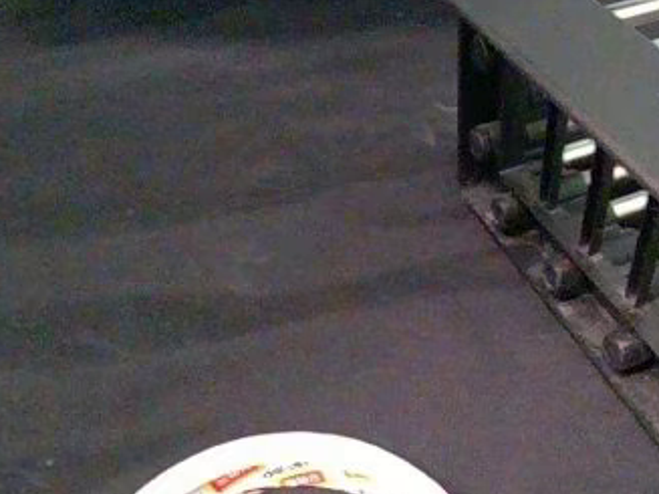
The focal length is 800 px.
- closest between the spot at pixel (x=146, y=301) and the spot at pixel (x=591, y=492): The spot at pixel (x=591, y=492).
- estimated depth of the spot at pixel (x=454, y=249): 26 centimeters.
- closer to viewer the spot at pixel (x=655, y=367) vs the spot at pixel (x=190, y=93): The spot at pixel (x=655, y=367).
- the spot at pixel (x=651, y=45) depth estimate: 17 centimeters.
